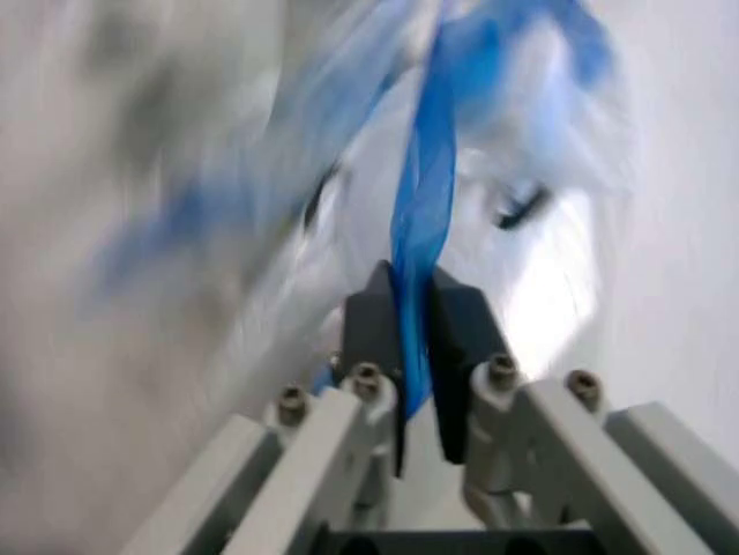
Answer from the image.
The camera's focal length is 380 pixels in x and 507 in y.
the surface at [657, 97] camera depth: 224 millimeters
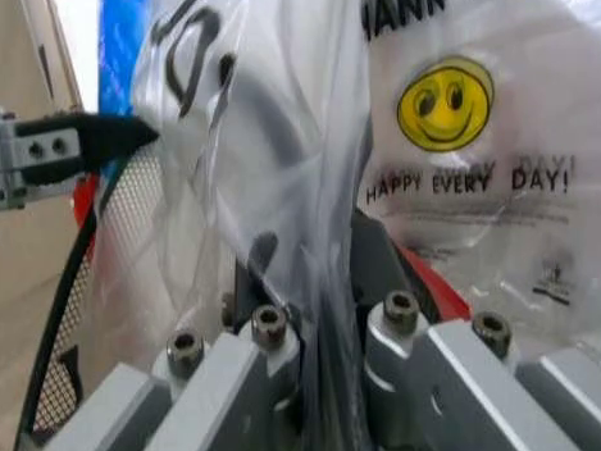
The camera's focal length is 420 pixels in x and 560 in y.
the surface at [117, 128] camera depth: 221 millimeters
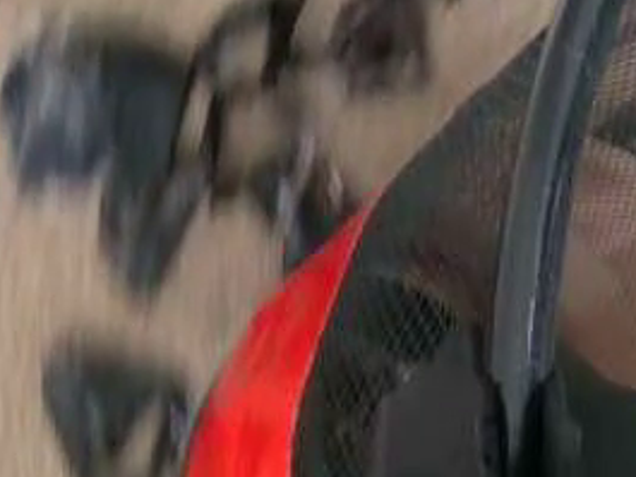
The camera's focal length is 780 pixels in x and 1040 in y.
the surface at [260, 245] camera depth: 410 millimeters
